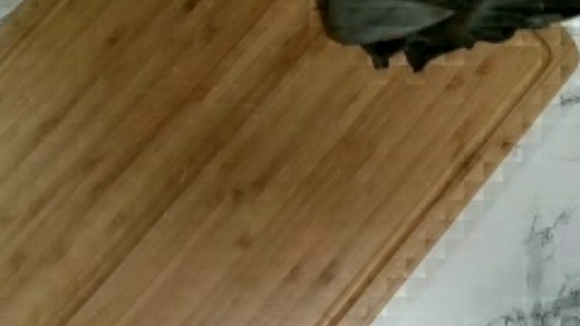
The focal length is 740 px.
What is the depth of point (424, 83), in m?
0.455
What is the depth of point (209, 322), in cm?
43.4
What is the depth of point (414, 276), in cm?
44.5
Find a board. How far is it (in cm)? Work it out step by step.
Pixel: (172, 225)
Edge pixels: (4, 24), (372, 320)
Size in the image = √((372 − 4)² + (320 − 24)²) = 472 px
True size ≈ 29.5 cm
Depth = focal length × true size / size in the image = 740 × 29.5 / 472 = 46.2 cm
